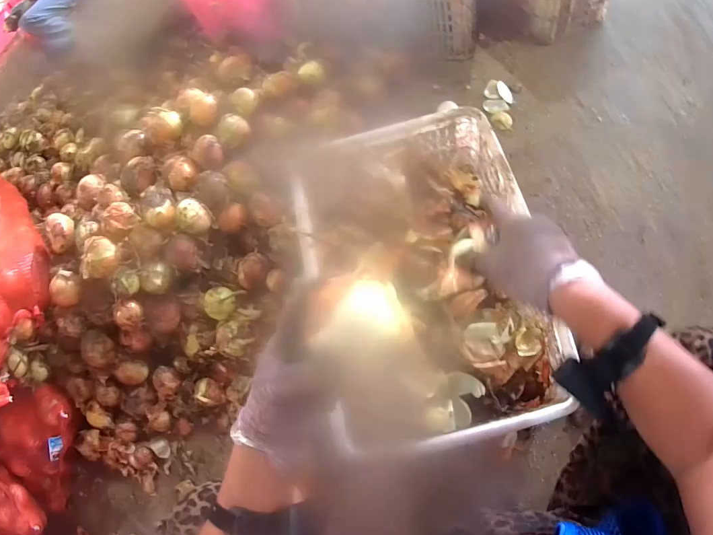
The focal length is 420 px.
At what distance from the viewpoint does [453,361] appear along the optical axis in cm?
61.7

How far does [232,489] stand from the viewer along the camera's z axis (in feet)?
1.027

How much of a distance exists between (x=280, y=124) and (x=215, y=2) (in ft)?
1.908

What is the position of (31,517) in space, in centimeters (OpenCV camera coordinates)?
(-81.9, 64.4, 65.0)

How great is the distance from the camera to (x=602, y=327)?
0.298 m

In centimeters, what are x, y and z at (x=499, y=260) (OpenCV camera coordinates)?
(13.7, -0.6, 38.0)

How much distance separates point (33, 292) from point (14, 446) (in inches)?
16.68

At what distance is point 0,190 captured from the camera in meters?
0.815

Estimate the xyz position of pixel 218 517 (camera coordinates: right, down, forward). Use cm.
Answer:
(-12.1, 22.2, 30.3)

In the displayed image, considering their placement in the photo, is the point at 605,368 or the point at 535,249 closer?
the point at 605,368

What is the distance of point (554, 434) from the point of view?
69.7cm

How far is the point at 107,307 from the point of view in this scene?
30.67 inches

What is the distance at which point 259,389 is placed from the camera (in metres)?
0.315

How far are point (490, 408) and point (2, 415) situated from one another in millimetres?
1077

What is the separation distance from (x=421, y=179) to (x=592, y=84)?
696 millimetres

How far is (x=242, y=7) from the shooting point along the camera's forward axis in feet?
3.402

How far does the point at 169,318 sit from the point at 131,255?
0.526ft

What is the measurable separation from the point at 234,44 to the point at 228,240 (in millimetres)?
660

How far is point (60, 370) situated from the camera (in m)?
0.815
